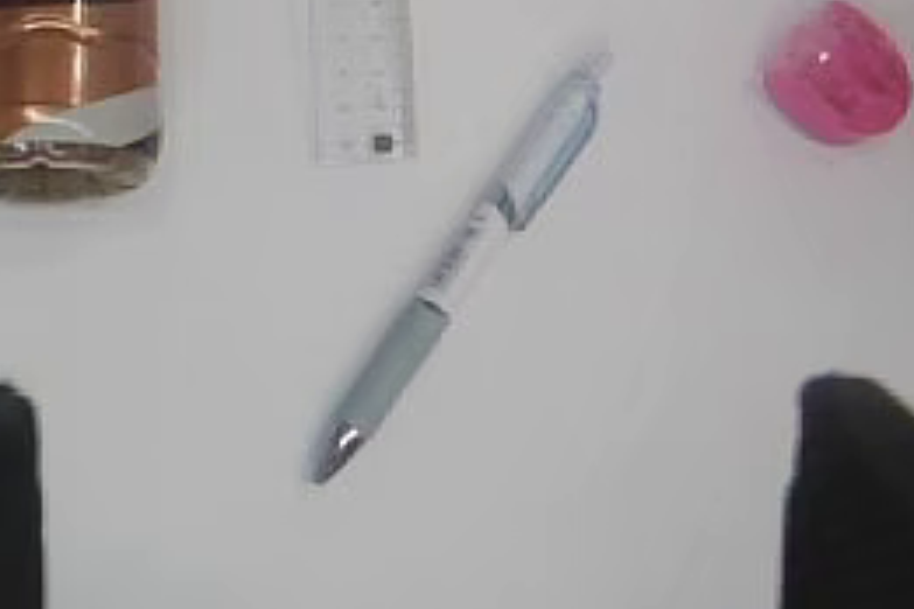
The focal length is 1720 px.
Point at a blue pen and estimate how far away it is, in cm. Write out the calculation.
Position in the image: (562, 127)
Endpoints: (319, 481), (609, 60)
Size in pixels = √((609 − 319)² + (481 − 60)²) = 511 px
Actual size ≈ 14.8 cm
Depth = focal length × actual size / size in pixels = 1720 × 14.8 / 511 = 49.8 cm
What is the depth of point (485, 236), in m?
0.472
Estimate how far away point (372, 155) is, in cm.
47.5
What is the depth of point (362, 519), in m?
0.449
